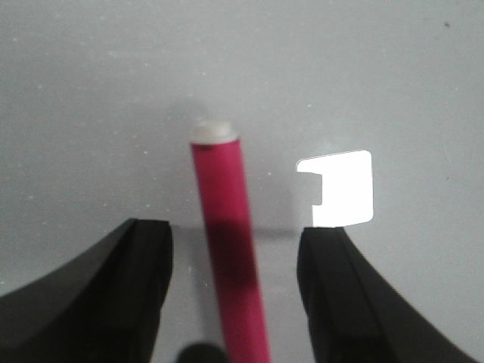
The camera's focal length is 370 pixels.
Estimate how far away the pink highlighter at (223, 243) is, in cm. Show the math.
Physical size ≈ 1.6 cm
Edges: (208, 246), (252, 240)
Size in the image = √((252 − 208)² + (246 − 240)²) = 44 px
Distance = focal length × physical size ÷ size in the image = 370 × 1.6 ÷ 44 = 13.5 cm
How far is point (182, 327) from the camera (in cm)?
13.7
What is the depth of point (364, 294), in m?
0.08
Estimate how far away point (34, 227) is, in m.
0.12
